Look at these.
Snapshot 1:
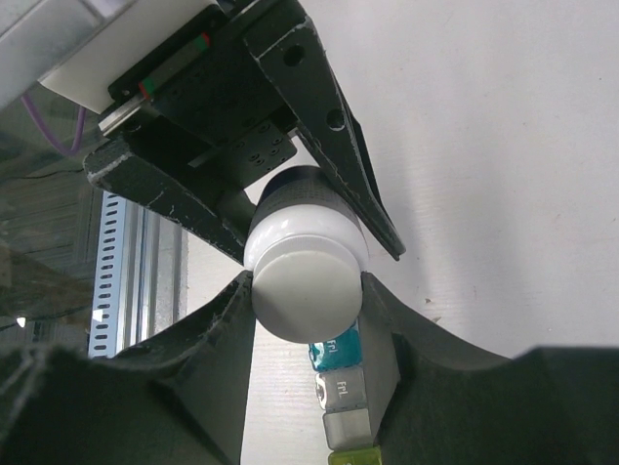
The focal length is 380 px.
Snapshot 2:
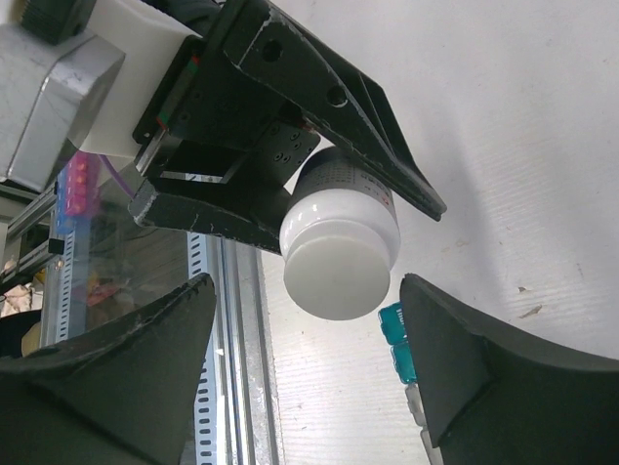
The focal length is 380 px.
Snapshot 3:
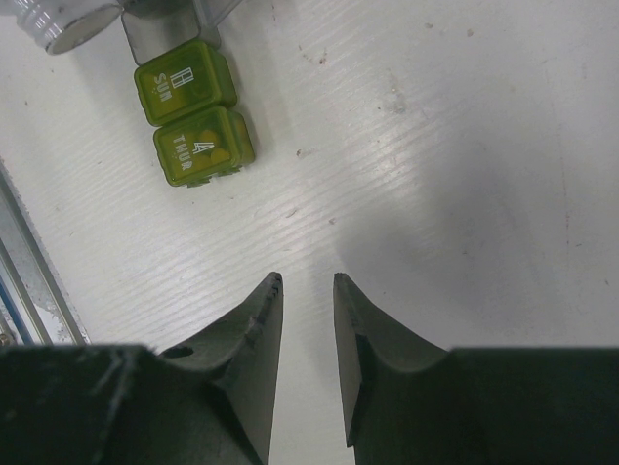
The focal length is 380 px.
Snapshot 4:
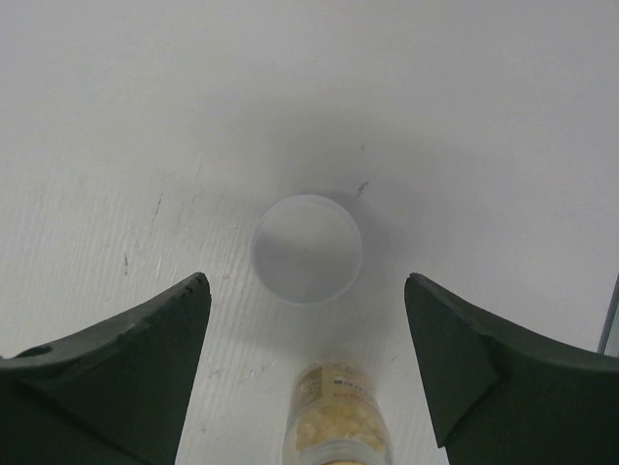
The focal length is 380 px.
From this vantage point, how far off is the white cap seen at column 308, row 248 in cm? Around 14.5cm.
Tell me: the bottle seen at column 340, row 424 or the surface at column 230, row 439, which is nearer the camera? the bottle seen at column 340, row 424
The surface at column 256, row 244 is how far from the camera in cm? 14.6cm.
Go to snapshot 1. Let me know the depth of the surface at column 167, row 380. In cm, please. 5.6cm, roughly.
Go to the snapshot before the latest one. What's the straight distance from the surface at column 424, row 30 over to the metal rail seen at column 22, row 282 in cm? Straight line: 29.7cm.
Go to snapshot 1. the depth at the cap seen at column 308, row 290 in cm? Roughly 13.1cm from the viewpoint.
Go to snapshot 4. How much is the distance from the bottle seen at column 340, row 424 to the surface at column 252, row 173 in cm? 14.6cm
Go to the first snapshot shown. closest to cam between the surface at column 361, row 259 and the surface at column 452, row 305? The surface at column 361, row 259 is the nearer one.
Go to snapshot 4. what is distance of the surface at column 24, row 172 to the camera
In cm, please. 23.6cm.
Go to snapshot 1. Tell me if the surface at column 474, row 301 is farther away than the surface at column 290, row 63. Yes
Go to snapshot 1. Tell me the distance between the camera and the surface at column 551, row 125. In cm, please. Roughly 30.5cm from the viewpoint.
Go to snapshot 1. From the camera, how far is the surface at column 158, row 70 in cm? Somewhere near 13.0cm.
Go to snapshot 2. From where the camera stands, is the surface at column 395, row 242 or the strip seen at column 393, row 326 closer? Should be the surface at column 395, row 242.
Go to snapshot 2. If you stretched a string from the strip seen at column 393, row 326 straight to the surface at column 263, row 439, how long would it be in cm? About 18.8cm.
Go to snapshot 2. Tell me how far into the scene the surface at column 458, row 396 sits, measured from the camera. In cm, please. I'd say 9.1cm.
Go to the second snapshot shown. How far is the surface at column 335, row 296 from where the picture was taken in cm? Close to 14.2cm.
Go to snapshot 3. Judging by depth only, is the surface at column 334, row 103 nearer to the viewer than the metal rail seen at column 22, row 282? Yes
